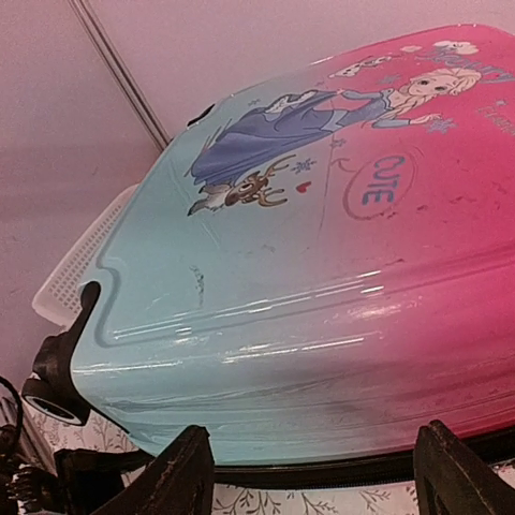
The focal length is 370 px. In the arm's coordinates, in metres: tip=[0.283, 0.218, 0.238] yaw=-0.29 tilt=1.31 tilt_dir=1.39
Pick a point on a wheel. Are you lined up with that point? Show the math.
Wheel: pixel (39, 394)
Where the gripper would land if lowered straight down: (313, 443)
Gap right in the picture ≈ -0.202 m
Gap up in the picture ≈ 0.044 m
Picture right, in the arm's axes = (cos(yaw), sin(yaw)) = (cos(-0.29), sin(-0.29)) = (0.958, -0.286)
Picture up, in the arm's axes = (-sin(yaw), cos(yaw)) = (0.286, 0.958)
Move = gap right × picture right + gap up × picture up = -0.202 × (0.958, -0.286) + 0.044 × (0.286, 0.958) = (-0.181, 0.100) m
New position = tip + move = (0.283, 0.218) + (-0.181, 0.100) = (0.102, 0.318) m
Distance to move = √((-0.181)² + 0.100²) = 0.207 m
Lined up (within 0.02 m)? 0.207 ≥ 0.02, so no
